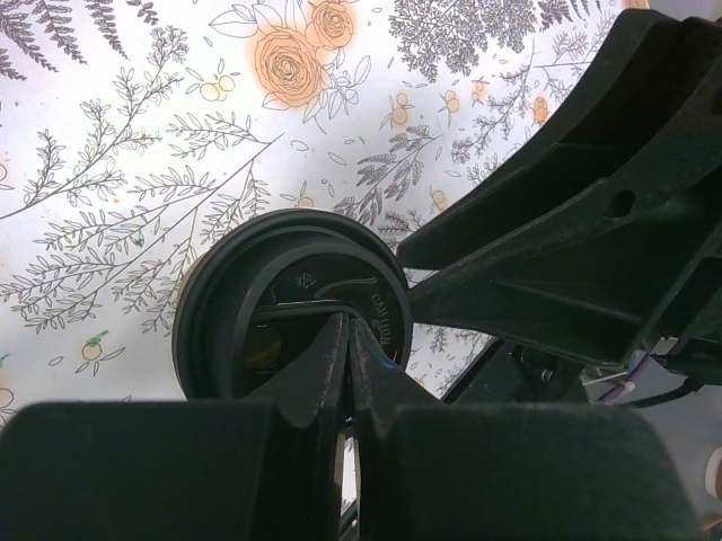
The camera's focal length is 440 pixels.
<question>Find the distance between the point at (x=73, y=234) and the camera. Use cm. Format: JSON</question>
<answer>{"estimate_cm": 20.1}</answer>
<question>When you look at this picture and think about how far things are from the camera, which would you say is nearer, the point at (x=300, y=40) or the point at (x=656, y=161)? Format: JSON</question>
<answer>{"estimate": "point at (x=656, y=161)"}</answer>
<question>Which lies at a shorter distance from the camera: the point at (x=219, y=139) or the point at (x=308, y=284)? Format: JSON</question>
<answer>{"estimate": "point at (x=308, y=284)"}</answer>
